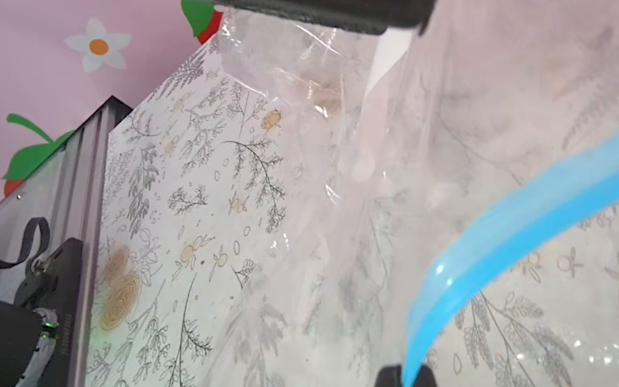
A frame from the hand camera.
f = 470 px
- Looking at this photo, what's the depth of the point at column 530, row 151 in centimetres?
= 21.2
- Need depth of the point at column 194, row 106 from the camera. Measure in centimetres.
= 48.3
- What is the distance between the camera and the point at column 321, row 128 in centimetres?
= 33.1
